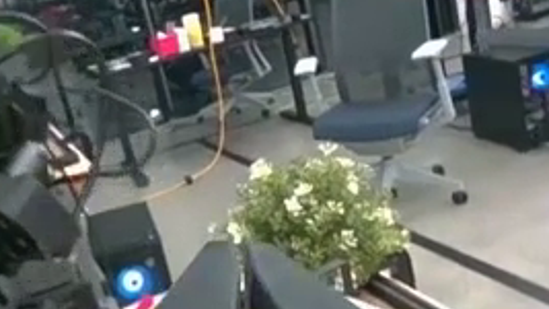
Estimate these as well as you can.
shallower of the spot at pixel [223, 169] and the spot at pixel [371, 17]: spot at pixel [371, 17]
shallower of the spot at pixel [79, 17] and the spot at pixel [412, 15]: spot at pixel [412, 15]
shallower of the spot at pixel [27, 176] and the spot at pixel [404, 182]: spot at pixel [27, 176]
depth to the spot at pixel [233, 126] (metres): 5.2
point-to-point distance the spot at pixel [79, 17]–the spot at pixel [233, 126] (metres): 1.4
